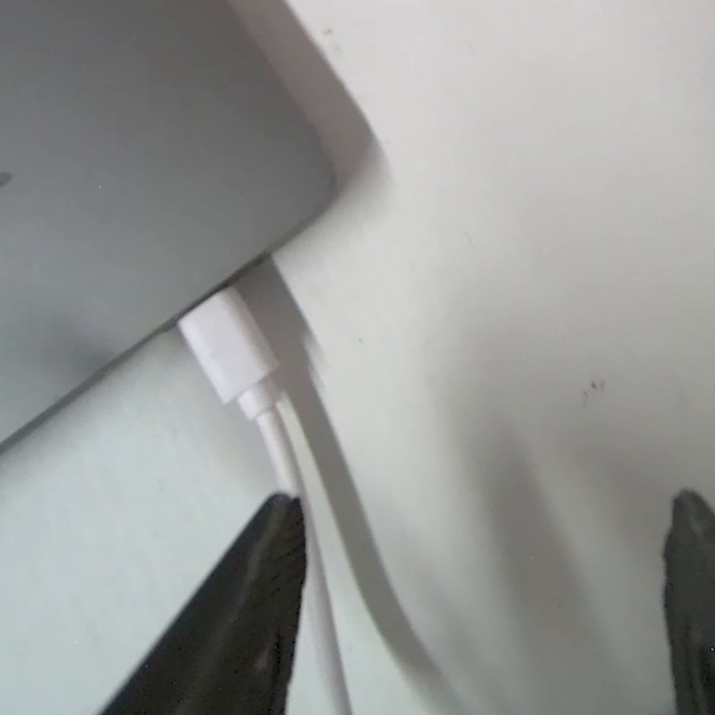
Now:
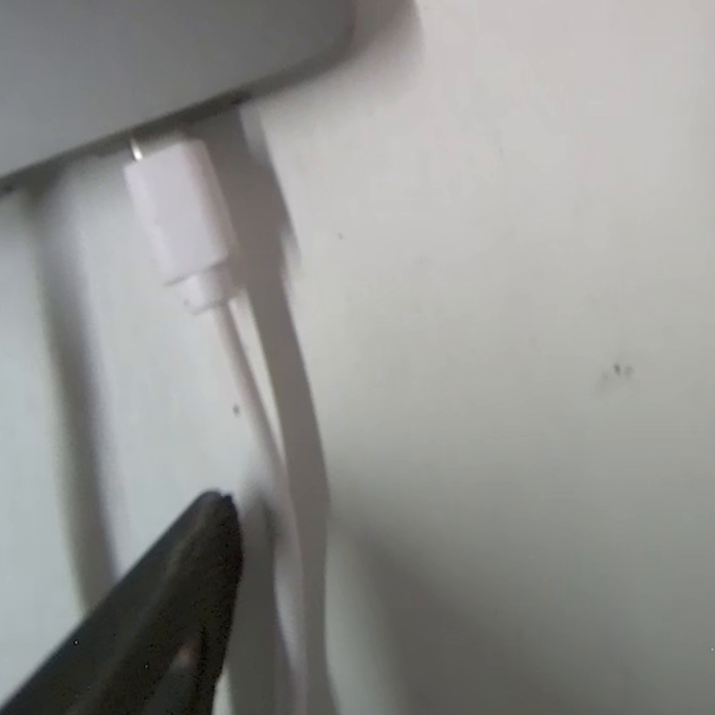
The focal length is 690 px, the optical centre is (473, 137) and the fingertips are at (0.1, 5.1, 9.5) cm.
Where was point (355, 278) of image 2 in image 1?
[378, 370]
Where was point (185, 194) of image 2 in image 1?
[230, 330]
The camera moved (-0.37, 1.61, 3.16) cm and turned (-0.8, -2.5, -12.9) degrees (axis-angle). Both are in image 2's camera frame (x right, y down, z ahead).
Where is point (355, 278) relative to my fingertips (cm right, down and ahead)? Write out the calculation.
In image 1: (378, 370)
Lens distortion: small, but non-square pixels can throw off triangulation
Depth by eye ≈ 10.6 cm
Right of the camera ≈ -1.8 cm
Down from the camera ≈ 2.0 cm
From the fingertips = (right, down, depth) - fingertips = (-1.8, 2.0, 10.6) - (0.1, 5.1, 9.5) = (-1.9, -3.1, 1.1) cm
Would the fingertips close on that exact spot? no
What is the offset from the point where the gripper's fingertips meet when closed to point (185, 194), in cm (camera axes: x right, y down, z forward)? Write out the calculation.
In image 1: (230, 330)
Lens distortion: small, but non-square pixels can throw off triangulation
Depth by eye ≈ 9.5 cm
Right of the camera = (x - centre x) × depth / focal length = (185 - 473) × 9.5 / 690 = -4.0 cm
Down from the camera = (y - centre y) × depth / focal length = (194 - 137) × 9.5 / 690 = 0.8 cm
From the fingertips = (right, down, depth) - fingertips = (-4.0, 0.8, 9.5) - (0.1, 5.1, 9.5) = (-4.1, -4.3, 0.0) cm
Would the fingertips close on that exact spot? no
